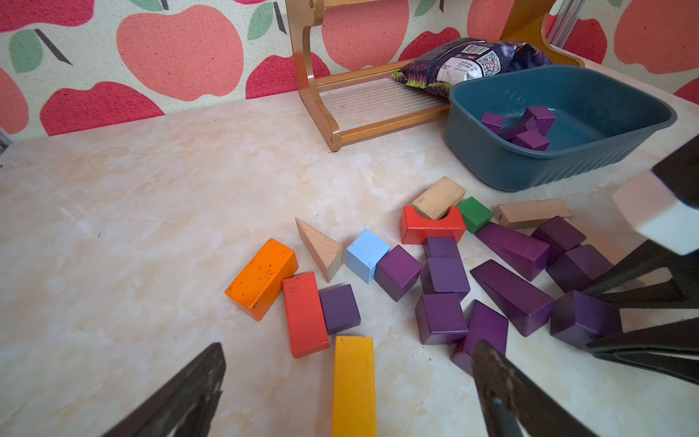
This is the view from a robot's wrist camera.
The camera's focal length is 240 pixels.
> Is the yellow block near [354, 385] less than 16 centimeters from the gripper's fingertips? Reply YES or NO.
YES
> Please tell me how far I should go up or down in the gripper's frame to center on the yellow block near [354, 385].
8.9 centimeters down
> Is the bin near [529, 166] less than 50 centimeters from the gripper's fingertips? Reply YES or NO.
YES
